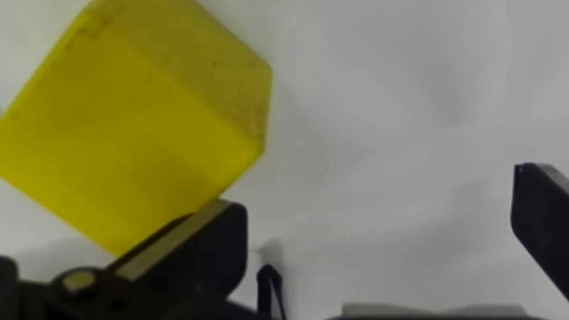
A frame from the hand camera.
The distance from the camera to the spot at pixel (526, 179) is 6.3 inches.
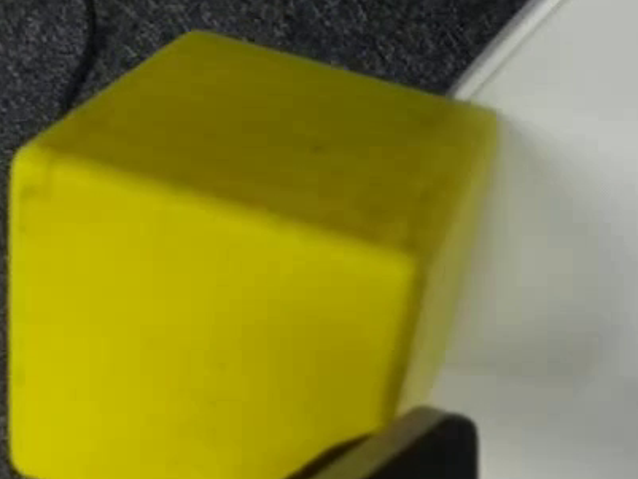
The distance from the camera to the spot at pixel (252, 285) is 5.7 inches.
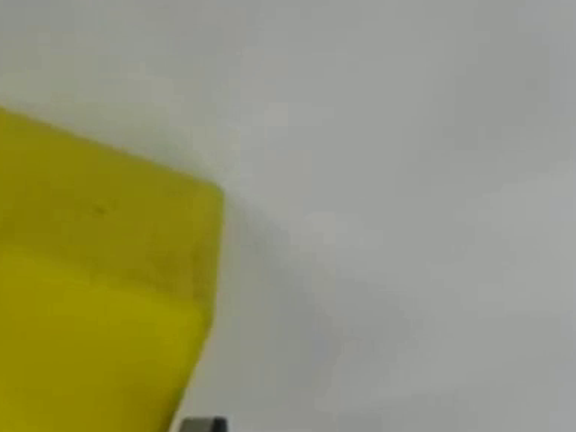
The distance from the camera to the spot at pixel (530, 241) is 7.4 inches.
